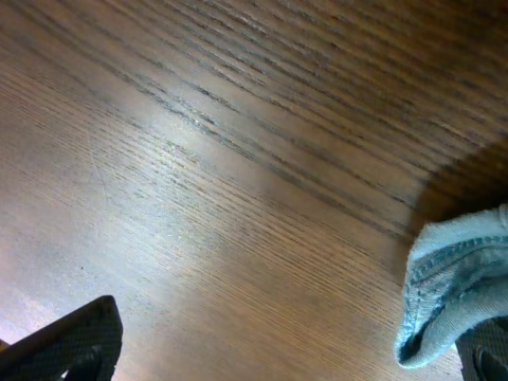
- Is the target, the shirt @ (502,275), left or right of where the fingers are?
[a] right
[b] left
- a
